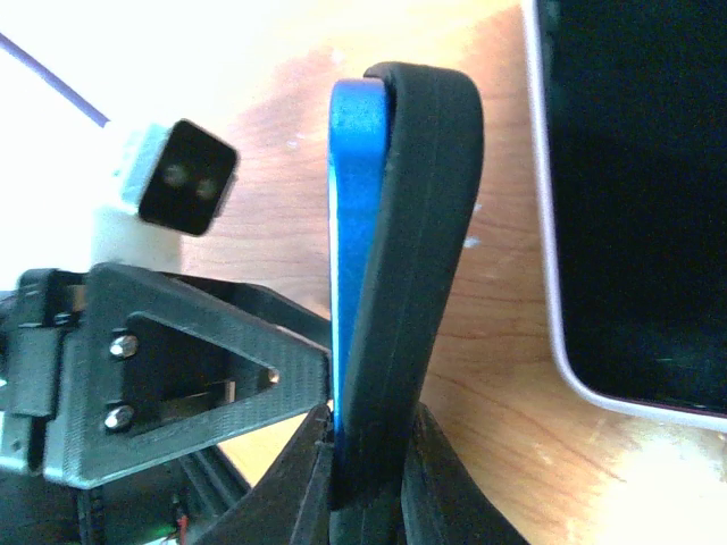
Q1. Find the depth of the surface at x=715, y=362.
A1. 8.8 centimetres.

Q2. distance from the surface at x=30, y=454 to the surface at x=715, y=362?
A2. 18.1 centimetres.

Q3. Need to know if the surface at x=624, y=143 is further from the camera than the surface at x=506, y=481. (Y/N)
A3. N.

Q4. I'd like the distance from the camera to the surface at x=48, y=207.
A4. 54.4 centimetres.

Q5. Which is closer to the camera if you compare the surface at x=131, y=134 and the surface at x=30, y=454?
A5. The surface at x=30, y=454.

Q6. From the viewpoint of this shot, is the surface at x=105, y=287 under 5 centimetres away? (Y/N)
A6. N.

Q7. Between the surface at x=105, y=287 and the surface at x=506, y=481, what's the distance?
A7. 13.9 centimetres.

